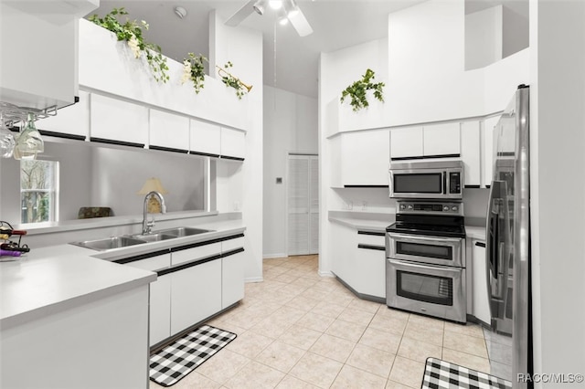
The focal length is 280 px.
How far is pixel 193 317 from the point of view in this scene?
2.50 meters

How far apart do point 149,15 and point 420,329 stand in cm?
464

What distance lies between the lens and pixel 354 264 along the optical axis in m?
3.47

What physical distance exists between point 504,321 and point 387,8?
11.7ft

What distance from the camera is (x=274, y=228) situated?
543 centimetres

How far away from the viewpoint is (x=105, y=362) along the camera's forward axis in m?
1.13

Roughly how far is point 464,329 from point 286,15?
3317mm

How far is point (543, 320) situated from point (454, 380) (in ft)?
4.76

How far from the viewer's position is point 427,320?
9.30 feet

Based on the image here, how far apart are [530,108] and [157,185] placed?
474cm

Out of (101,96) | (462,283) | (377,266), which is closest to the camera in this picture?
(101,96)

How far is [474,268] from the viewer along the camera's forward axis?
9.02 ft

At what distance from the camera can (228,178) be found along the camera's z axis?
151 inches

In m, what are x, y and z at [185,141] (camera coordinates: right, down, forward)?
(-1.13, -0.57, 2.92)

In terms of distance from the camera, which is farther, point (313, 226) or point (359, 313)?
point (313, 226)

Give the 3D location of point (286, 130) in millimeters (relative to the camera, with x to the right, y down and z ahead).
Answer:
(-120, -1297, 5570)

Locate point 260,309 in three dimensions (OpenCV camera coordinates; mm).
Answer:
(-359, 1268, 3059)

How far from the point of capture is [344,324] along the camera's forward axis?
8.96 ft

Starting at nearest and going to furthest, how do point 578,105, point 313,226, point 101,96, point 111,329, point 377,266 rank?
point 578,105 < point 111,329 < point 101,96 < point 377,266 < point 313,226

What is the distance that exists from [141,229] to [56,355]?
179 centimetres

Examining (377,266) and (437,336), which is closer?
(437,336)

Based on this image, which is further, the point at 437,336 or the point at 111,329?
the point at 437,336

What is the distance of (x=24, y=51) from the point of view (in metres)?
0.88
